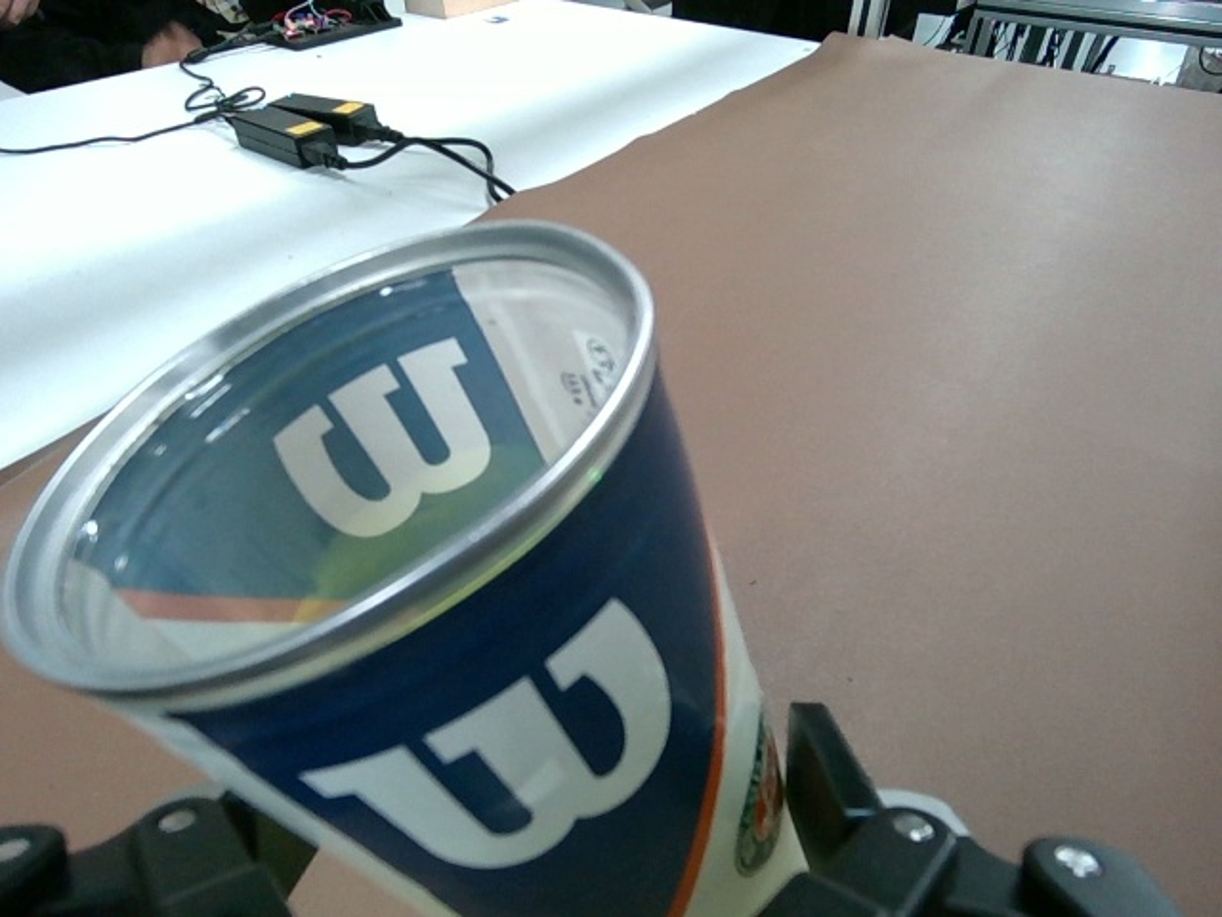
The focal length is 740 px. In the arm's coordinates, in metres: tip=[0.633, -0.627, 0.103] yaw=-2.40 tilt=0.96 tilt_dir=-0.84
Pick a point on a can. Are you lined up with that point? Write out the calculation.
Can: pixel (384, 554)
Going straight down, the gripper lands at: (582, 915)
Offset right in the picture ≈ -0.039 m
Offset up in the picture ≈ 0.022 m
Picture right, in the arm's axes = (cos(yaw), sin(yaw)) = (cos(-2.40), sin(-2.40)) = (-0.737, -0.675)
Picture up, in the arm's axes = (-sin(yaw), cos(yaw)) = (0.675, -0.737)
Move = offset right · picture right + offset up · picture up = -0.039 · (-0.737, -0.675) + 0.022 · (0.675, -0.737) = (0.044, 0.010) m
Target = tip + move = (0.633, -0.627) + (0.044, 0.010) = (0.677, -0.617) m
Distance to move = √(0.044² + 0.010²) = 0.045 m
Lined up (within 0.02 m)? 0.045 ≥ 0.02, so no
